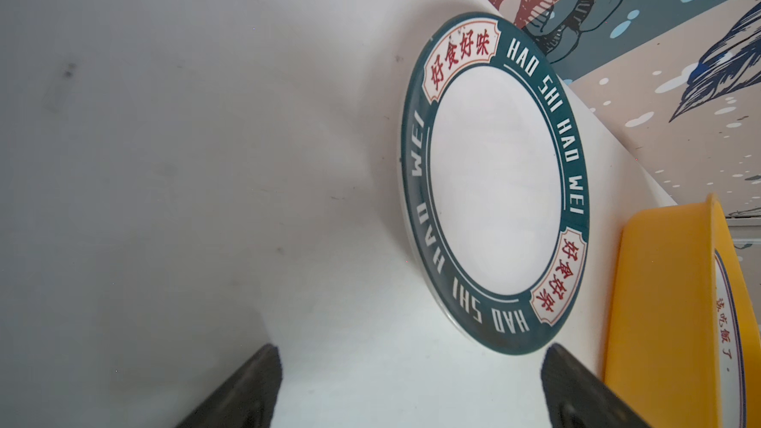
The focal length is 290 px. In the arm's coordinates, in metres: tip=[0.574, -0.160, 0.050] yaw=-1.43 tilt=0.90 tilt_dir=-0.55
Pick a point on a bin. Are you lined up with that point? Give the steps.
Bin: at (659, 321)
Where the gripper would land if it went straight down: (361, 339)
Error right in the picture ≈ 0.244 m
Error up in the picture ≈ -0.020 m, after correcting for the viewing angle (in raw pixels, the point is above the landing spot)
Picture right, in the arm's axes = (cos(yaw), sin(yaw)) = (cos(-1.43), sin(-1.43)) = (0.140, -0.990)
Picture up, in the arm's axes = (-sin(yaw), cos(yaw)) = (0.990, 0.140)
Move = error right × picture right + error up × picture up = 0.244 × (0.140, -0.990) + (-0.020) × (0.990, 0.140) = (0.014, -0.244) m
Target = tip + move = (0.574, -0.160) + (0.014, -0.244) = (0.588, -0.404) m
Distance to move = √(0.014² + (-0.244)²) = 0.244 m
Lined up (within 0.02 m)? 0.244 ≥ 0.02, so no
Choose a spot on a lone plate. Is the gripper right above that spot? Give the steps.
Lone plate: at (494, 183)
Where the gripper would land if it went straight down: (361, 339)
Error right in the picture ≈ 0.084 m
Error up in the picture ≈ 0.070 m
Picture right, in the arm's axes = (cos(yaw), sin(yaw)) = (cos(-1.43), sin(-1.43)) = (0.140, -0.990)
Picture up, in the arm's axes = (-sin(yaw), cos(yaw)) = (0.990, 0.140)
Move = error right × picture right + error up × picture up = 0.084 × (0.140, -0.990) + 0.070 × (0.990, 0.140) = (0.081, -0.073) m
Target = tip + move = (0.574, -0.160) + (0.081, -0.073) = (0.655, -0.233) m
Distance to move = √(0.081² + (-0.073)²) = 0.109 m
Lined up (within 0.02 m)? 0.109 ≥ 0.02, so no
